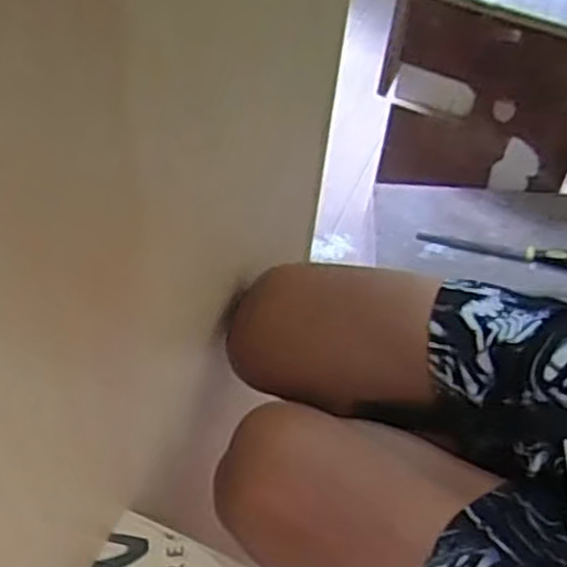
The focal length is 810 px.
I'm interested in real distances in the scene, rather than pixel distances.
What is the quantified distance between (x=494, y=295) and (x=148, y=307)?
261 millimetres

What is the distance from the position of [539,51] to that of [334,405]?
97.3 centimetres

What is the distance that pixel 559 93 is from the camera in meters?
1.451

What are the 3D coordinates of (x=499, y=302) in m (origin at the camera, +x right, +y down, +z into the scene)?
(0.155, 0.014, 0.592)

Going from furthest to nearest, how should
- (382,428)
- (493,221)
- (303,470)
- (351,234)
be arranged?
(351,234), (493,221), (382,428), (303,470)

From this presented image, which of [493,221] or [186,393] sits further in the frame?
[493,221]

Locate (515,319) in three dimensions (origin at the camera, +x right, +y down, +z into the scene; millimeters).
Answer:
(163, 26, 577)

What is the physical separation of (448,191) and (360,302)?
0.974m

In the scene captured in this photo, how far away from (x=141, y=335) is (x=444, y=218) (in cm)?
96.9

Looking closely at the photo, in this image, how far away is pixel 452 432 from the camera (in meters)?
0.579

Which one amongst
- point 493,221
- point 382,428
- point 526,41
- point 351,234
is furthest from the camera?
point 351,234

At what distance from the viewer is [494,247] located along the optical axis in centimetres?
145.6

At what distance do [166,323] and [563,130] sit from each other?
39.44 inches

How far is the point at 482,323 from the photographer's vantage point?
0.569m

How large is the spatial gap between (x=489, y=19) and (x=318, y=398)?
88.5cm

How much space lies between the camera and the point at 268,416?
57.7cm

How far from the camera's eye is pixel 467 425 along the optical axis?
57.5 cm

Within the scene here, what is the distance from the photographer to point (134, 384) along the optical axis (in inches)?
24.54

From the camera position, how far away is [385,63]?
56.85 inches

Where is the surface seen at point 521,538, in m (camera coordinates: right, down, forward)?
(0.153, 0.164, 0.513)

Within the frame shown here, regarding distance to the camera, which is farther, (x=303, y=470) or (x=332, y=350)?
(x=332, y=350)

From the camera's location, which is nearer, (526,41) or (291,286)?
(291,286)

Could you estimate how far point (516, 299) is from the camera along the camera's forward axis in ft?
1.944
